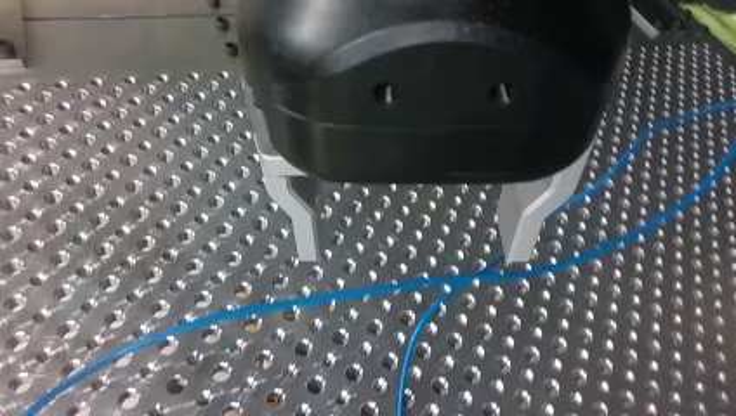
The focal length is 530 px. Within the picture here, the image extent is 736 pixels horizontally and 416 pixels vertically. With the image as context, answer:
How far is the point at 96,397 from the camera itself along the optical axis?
0.230 m

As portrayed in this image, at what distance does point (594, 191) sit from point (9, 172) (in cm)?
37.3

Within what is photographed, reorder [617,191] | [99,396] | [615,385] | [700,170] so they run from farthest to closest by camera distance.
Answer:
[700,170], [617,191], [615,385], [99,396]

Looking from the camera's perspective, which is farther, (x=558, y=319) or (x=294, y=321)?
(x=558, y=319)

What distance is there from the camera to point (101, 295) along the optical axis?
257 mm

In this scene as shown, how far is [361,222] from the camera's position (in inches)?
12.62

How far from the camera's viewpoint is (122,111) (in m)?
0.330

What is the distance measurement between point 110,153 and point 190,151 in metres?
0.044

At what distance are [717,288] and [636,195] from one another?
84 mm

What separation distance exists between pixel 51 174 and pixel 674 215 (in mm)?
415

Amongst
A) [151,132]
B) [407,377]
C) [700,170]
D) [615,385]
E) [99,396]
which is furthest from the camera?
[700,170]

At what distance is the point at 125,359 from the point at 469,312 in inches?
7.00

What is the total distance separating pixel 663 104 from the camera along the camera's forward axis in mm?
482

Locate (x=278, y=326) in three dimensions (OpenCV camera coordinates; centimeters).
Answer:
(-4.9, 5.2, 26.9)

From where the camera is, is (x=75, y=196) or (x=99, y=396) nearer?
(x=99, y=396)

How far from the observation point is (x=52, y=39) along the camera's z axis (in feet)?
1.155

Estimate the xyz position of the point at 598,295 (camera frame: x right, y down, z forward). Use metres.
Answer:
(0.140, 0.044, 0.330)

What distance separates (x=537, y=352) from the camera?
0.296 meters

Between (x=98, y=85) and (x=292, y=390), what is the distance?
23.3cm

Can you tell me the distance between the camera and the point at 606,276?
1.118 feet

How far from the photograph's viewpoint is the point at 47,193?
283 millimetres

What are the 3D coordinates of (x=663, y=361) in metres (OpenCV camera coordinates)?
(0.171, 0.081, 0.312)

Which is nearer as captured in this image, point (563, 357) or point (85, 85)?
point (563, 357)
